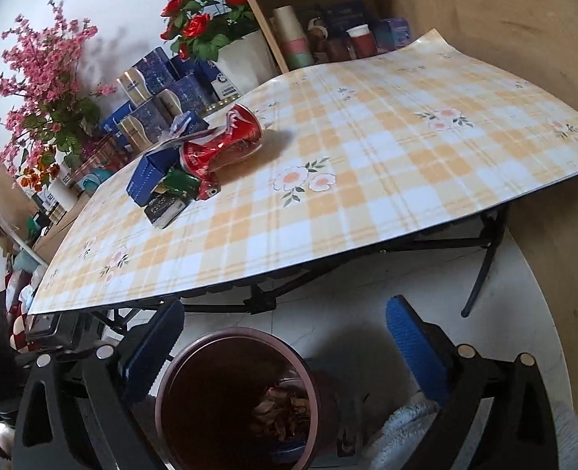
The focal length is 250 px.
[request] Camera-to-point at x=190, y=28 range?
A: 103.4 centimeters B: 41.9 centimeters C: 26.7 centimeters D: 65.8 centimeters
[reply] B: 41.9 centimeters
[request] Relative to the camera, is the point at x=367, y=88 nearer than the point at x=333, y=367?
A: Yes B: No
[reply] A: Yes
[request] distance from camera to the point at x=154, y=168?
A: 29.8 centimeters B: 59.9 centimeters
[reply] A: 29.8 centimeters
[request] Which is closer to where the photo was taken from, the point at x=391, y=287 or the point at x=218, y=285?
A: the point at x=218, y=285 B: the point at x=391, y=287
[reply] A: the point at x=218, y=285
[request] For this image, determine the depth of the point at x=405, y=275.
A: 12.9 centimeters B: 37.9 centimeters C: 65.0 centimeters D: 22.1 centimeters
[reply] C: 65.0 centimeters
